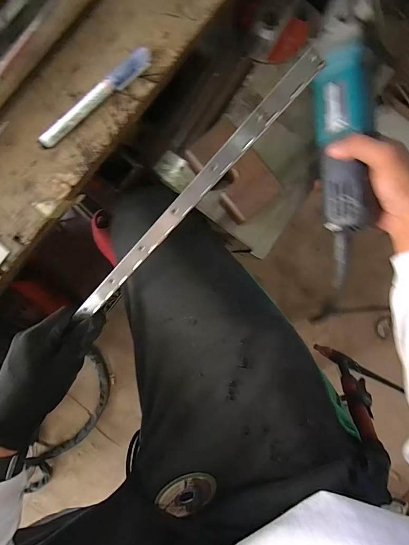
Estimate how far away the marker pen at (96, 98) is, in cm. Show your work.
Edge pixels: (43, 148), (150, 50)
True size parallel to the image plane ≈ 14.2 cm
Apparent size = √((150 − 43)² + (148 − 50)²) = 145 px
Focal length ≈ 290 px
Distance = focal length × true size / apparent size = 290 × 14.2 / 145 = 28.4 cm
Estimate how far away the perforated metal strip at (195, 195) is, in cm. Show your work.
Edge pixels: (318, 55), (89, 315)
True size parallel to the image plane ≈ 31.2 cm
Apparent size = √((318 − 89)² + (315 − 55)²) = 346 px
Distance = focal length × true size / apparent size = 290 × 31.2 / 346 = 26.2 cm
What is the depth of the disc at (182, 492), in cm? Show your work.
Edge pixels: (158, 507), (215, 479)
True size parallel to the image plane ≈ 6.8 cm
Apparent size = √((215 − 158)² + (507 − 479)²) = 64 px
Distance = focal length × true size / apparent size = 290 × 6.8 / 64 = 30.8 cm
